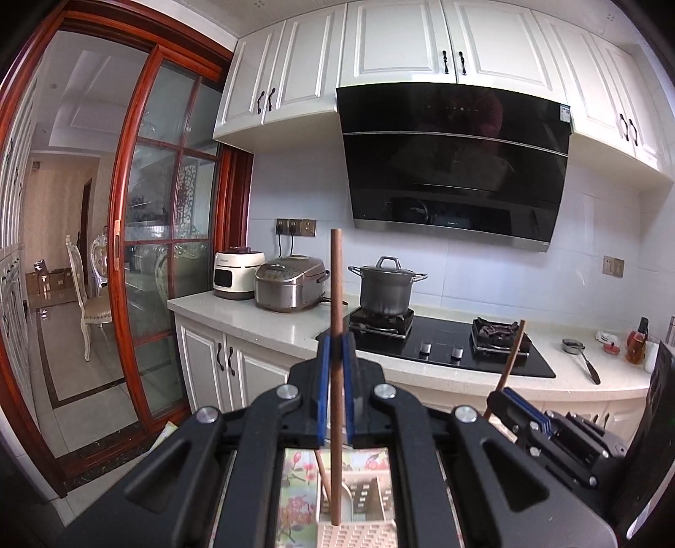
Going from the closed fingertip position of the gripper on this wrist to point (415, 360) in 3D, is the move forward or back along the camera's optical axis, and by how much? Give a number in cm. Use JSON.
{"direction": "forward", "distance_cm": 57.4}

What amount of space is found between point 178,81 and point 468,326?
6.359 ft

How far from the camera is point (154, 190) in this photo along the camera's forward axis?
1023 millimetres

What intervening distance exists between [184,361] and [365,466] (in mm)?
1068

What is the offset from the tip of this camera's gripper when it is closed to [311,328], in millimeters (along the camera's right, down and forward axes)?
(-86, 146, 790)

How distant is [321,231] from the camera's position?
53.14 inches

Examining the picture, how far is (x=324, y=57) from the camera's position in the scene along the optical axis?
840mm

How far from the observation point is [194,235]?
1.347m

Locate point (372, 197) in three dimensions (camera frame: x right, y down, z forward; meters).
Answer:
(0.152, -0.338, 1.056)

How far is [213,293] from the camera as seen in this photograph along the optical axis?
49.83 inches

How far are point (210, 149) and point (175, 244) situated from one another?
1.993 ft

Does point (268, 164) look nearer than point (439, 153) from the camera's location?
No

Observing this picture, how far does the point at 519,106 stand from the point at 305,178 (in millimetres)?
1114

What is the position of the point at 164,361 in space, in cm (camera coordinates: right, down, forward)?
(-98.3, 47.8, 120.2)

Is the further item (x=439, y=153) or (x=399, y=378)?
(x=439, y=153)

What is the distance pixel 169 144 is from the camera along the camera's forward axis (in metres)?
1.025

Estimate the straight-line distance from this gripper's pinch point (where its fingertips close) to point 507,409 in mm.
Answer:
134

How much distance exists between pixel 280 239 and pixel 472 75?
1271 mm

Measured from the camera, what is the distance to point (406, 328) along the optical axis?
0.901 meters

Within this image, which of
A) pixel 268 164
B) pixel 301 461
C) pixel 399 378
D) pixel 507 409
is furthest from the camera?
pixel 268 164

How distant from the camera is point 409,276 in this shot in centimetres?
87.9

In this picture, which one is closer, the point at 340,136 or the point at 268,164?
the point at 340,136

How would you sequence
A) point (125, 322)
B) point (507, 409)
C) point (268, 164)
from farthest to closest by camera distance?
point (268, 164) → point (125, 322) → point (507, 409)

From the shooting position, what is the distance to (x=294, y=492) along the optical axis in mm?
335

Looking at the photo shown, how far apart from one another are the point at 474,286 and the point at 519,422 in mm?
1097

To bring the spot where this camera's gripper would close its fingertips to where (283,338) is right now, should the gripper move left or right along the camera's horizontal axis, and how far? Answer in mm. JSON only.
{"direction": "left", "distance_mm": 169}

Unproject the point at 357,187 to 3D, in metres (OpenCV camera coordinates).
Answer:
(0.089, -0.380, 1.054)
